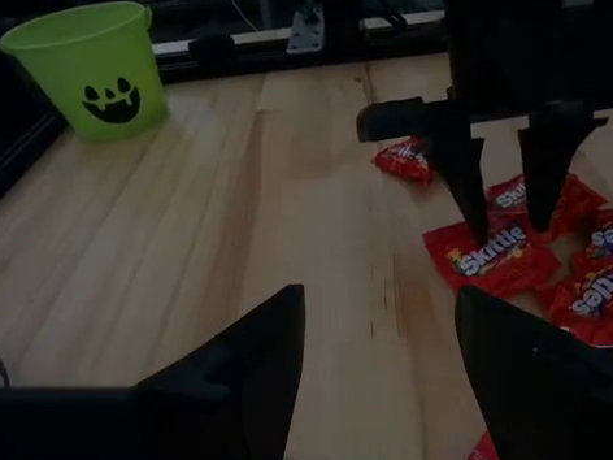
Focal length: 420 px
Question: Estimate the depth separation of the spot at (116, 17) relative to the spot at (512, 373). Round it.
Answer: roughly 44 cm

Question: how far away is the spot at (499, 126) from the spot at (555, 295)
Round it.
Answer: roughly 22 cm

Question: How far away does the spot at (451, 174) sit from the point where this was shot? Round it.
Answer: roughly 26 cm

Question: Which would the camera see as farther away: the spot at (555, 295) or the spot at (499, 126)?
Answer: the spot at (499, 126)

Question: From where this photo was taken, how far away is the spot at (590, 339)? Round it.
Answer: roughly 21 cm

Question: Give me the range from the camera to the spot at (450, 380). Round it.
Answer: roughly 23 cm

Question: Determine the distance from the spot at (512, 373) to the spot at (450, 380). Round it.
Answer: roughly 17 cm

